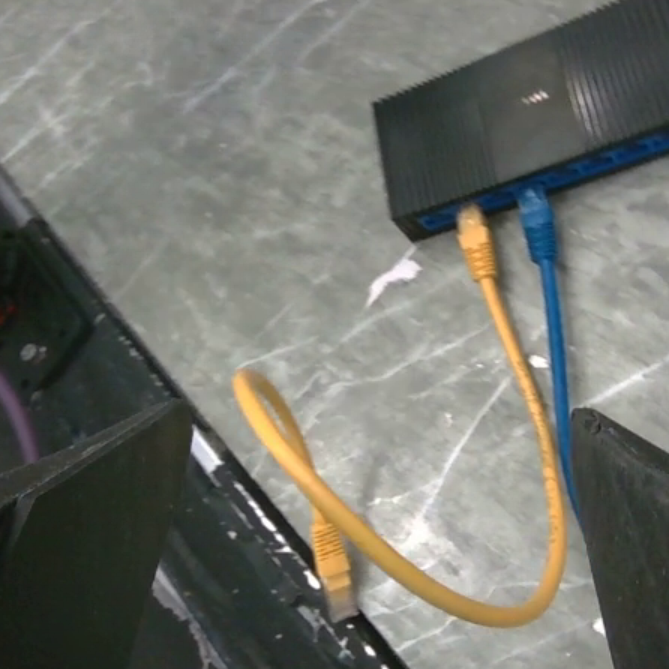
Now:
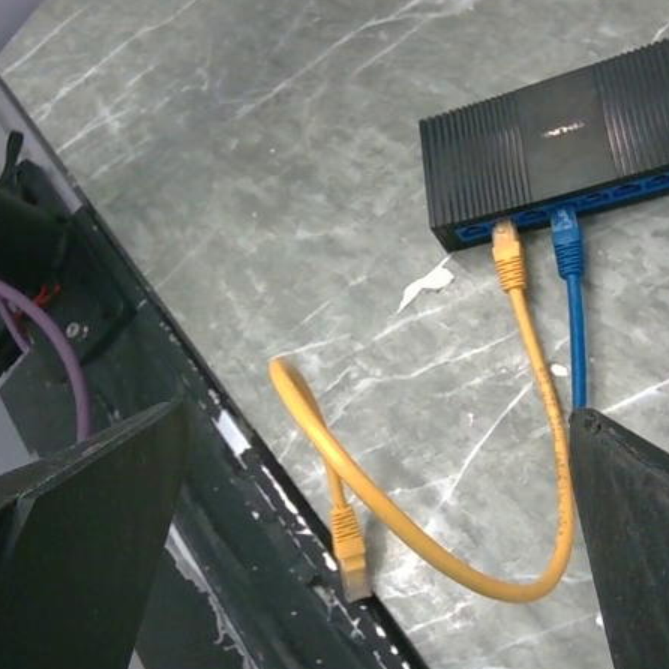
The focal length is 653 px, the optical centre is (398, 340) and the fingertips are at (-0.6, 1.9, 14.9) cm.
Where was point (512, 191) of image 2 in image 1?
[475, 172]
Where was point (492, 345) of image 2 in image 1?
[466, 339]
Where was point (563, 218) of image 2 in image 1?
[532, 198]
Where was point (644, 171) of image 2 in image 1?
[614, 142]
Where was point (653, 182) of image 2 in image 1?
[625, 152]
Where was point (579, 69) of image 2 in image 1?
[539, 35]
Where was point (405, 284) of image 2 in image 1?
[371, 279]
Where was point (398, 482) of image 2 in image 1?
[377, 491]
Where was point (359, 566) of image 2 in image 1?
[344, 584]
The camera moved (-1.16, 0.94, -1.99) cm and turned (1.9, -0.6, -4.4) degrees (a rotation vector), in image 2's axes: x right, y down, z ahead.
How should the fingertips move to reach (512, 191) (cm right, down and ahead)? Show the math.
Same point in image 1: (475, 172)
Lens distortion: small
Corrected for the turn = (475, 172) rotated by (-1.9, 0.6, 4.4) degrees = (493, 201)
Parallax in x = 493 − 512 = -19 px
Pixels from centre = 493 − 398 = 95 px
Depth = (focal length × move right − pixels from centre × move ahead) ÷ parallax = (653 × (-1.16) − 95 × (-1.99)) ÷ (-19) = (-757.48 − (-189.05)) ÷ (-19) = -568.43 ÷ (-19) = 29.9 cm
Right of the camera = (x − centre x) × depth ÷ focal length = (512 − 398) × 29.9 ÷ 653 = 5.2 cm
Down from the camera = (y − centre y) × depth ÷ focal length = (191 − 340) × 29.9 ÷ 653 = -6.8 cm
From the fingertips = (right, down, depth) − fingertips = (5.2, -6.8, 29.9) − (-0.6, 1.9, 14.9) = (5.8, -8.7, 15.0) cm
Between the fingers? no
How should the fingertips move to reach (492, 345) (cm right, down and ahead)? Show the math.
Same point in image 1: (466, 339)
Lens distortion: small
Corrected for the turn = (466, 339) rotated by (-1.9, 0.6, 4.4) degrees = (472, 366)
Parallax in y = 366 − 345 = 21 px
Pixels from centre = 366 − 340 = 26 px
Depth = (focal length × move down − pixels from centre × move ahead) ÷ parallax = (653 × 0.94 − 26 × (-1.99)) ÷ 21 = (613.82 − (-51.74)) ÷ 21 = 665.56 ÷ 21 = 31.7 cm
Right of the camera = (x − centre x) × depth ÷ focal length = (492 − 398) × 31.7 ÷ 653 = 4.6 cm
Down from the camera = (y − centre y) × depth ÷ focal length = (345 − 340) × 31.7 ÷ 653 = 0.2 cm
From the fingertips = (right, down, depth) − fingertips = (4.6, 0.2, 31.7) − (-0.6, 1.9, 14.9) = (5.2, -1.7, 16.8) cm
Between the fingers? no
